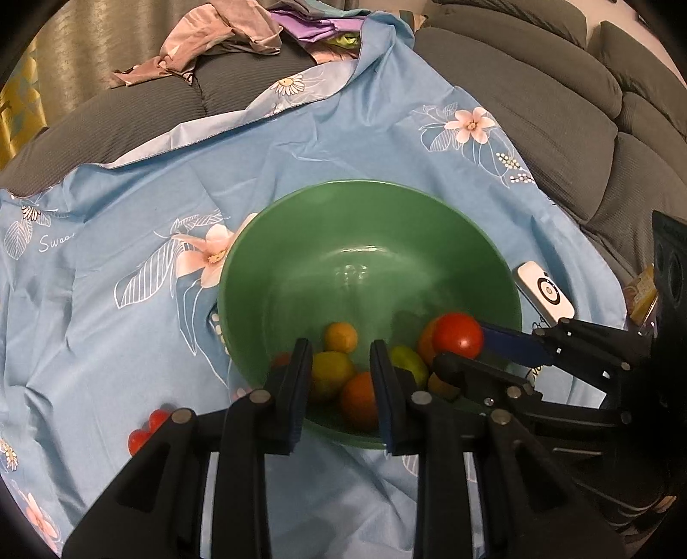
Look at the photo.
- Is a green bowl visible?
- yes
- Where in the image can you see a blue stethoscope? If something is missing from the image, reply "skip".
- skip
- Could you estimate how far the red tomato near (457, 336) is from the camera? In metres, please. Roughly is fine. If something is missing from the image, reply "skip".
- 0.13m
